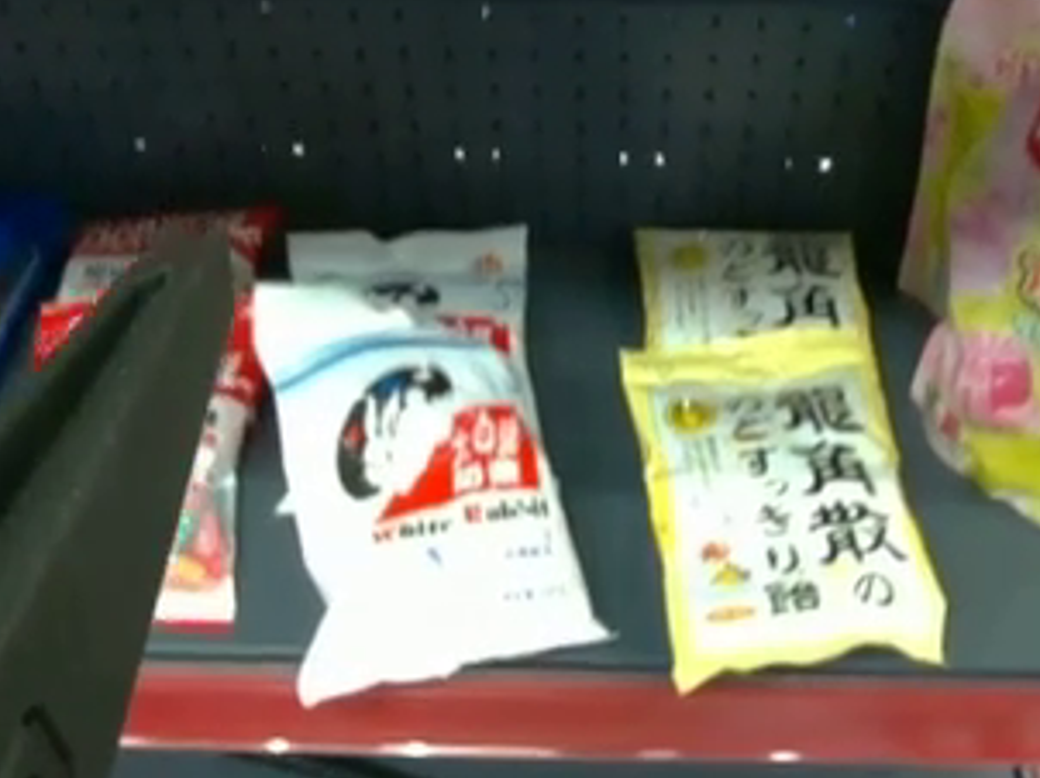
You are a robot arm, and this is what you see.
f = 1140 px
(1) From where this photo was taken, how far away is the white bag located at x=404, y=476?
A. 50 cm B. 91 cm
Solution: A. 50 cm
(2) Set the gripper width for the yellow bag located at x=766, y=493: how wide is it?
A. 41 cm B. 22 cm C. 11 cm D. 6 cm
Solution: C. 11 cm
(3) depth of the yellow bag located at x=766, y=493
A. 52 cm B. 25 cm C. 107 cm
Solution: A. 52 cm
